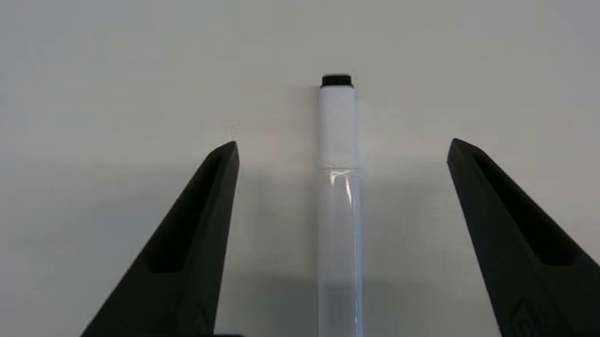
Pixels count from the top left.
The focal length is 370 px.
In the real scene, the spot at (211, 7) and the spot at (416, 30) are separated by 9.1 centimetres, point to point.
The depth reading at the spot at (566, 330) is 6.2 centimetres.
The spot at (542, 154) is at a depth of 14.8 centimetres.
